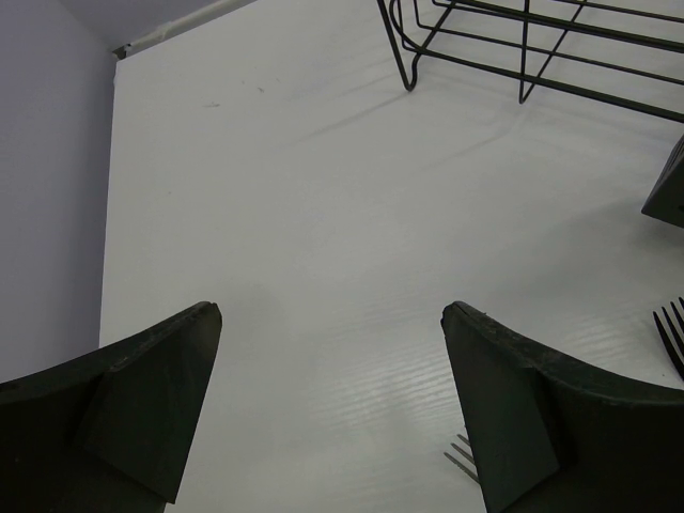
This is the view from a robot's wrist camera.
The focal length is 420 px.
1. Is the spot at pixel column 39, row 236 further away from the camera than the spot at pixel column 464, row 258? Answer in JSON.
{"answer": true}
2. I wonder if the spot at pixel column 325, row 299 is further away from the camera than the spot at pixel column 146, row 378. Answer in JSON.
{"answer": true}
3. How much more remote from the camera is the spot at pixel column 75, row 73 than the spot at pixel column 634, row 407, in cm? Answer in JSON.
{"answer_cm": 40.5}
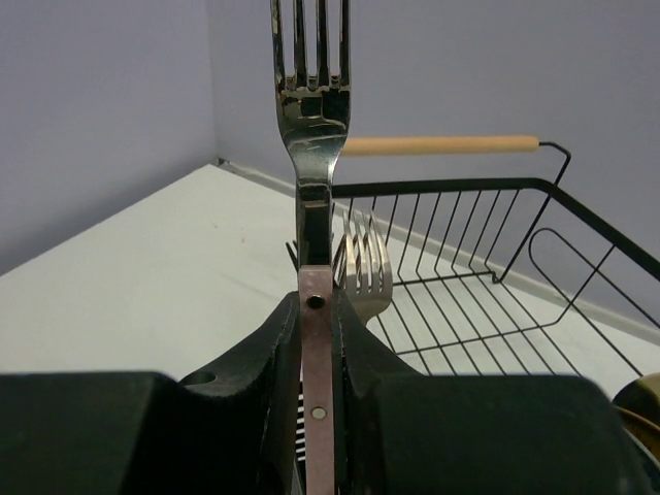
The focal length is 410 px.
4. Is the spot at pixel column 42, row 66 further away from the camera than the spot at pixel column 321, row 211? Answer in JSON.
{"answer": true}
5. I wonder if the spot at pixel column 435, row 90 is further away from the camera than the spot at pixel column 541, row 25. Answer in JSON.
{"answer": true}
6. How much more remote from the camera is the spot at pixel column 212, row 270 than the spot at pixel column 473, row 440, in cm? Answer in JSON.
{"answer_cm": 47.8}
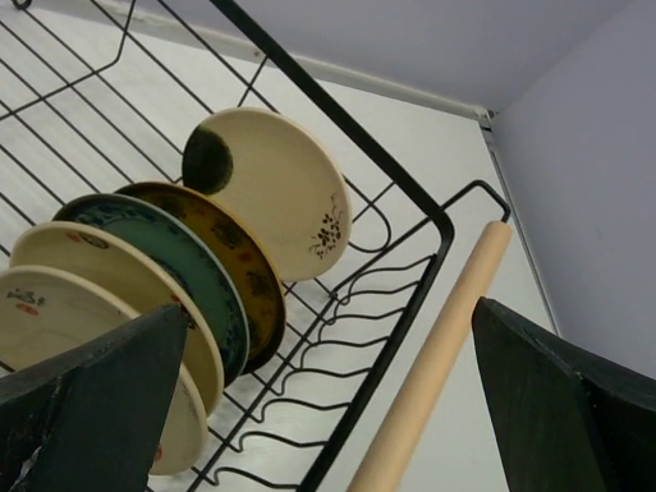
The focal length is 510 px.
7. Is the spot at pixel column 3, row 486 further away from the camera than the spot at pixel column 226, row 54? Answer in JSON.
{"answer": false}
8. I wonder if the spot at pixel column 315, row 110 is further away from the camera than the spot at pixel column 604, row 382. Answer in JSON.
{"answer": true}
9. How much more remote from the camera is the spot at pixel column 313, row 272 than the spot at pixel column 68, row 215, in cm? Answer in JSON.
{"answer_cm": 11.0}
